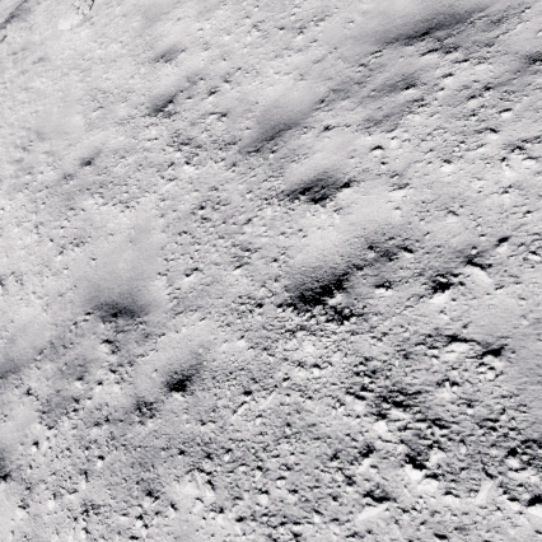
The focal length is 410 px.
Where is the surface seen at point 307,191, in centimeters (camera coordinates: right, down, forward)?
(33, -71, 373)

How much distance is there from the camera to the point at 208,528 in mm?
2551

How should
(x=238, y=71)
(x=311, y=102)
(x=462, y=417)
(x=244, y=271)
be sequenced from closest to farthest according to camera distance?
(x=462, y=417), (x=244, y=271), (x=311, y=102), (x=238, y=71)

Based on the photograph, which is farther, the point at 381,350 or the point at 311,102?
the point at 311,102

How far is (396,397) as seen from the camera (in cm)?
242

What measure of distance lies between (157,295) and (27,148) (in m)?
4.81

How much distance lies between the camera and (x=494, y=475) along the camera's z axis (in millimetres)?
1982

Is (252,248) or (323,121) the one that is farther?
(323,121)

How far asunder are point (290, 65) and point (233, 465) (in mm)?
4413

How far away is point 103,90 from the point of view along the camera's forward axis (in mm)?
6827

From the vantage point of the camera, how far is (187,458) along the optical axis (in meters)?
2.90

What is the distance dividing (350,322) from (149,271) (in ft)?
7.97

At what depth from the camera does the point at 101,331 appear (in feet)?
13.8

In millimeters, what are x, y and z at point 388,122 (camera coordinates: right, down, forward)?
(1023, -1283, 3633)

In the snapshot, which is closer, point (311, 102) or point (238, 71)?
point (311, 102)

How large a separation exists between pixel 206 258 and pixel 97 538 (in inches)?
96.7

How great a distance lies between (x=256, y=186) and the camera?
417cm

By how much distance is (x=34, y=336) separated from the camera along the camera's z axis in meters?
4.76

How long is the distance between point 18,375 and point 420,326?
4329mm

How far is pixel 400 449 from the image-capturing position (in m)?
2.26

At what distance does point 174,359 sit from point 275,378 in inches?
40.8

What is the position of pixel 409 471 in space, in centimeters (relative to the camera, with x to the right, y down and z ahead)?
(75, 109, 219)

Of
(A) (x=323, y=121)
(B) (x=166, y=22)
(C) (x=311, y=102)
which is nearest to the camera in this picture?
(A) (x=323, y=121)
